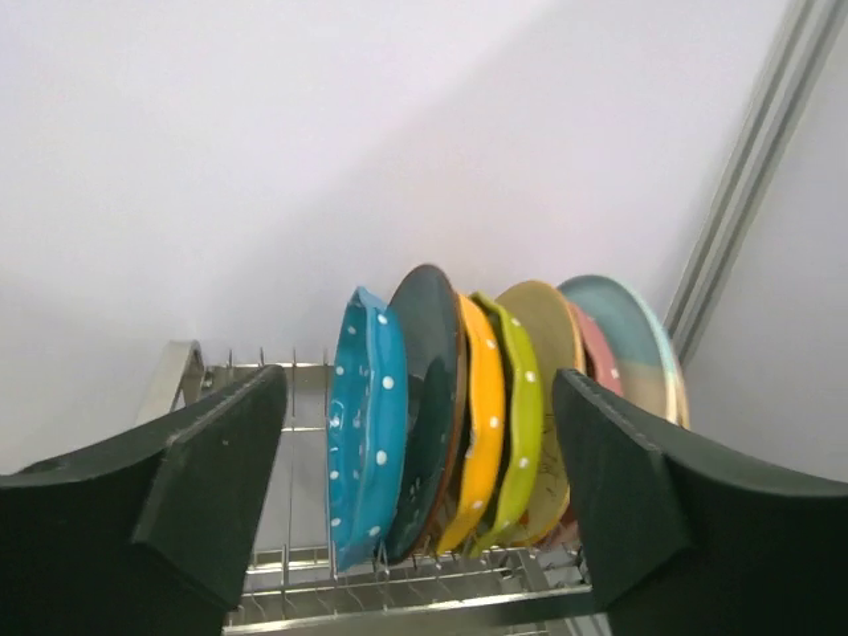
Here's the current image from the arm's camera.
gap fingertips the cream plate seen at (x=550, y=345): 22.4 cm
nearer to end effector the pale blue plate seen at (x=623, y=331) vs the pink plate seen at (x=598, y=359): the pink plate
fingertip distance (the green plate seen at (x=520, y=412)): 17.9 cm
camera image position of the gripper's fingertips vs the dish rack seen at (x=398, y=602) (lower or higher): higher
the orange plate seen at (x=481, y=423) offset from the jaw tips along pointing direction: 6.5 cm
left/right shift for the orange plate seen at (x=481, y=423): right 3.5 cm
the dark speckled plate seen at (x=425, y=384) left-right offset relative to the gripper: right 0.2 cm
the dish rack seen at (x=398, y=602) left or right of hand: left
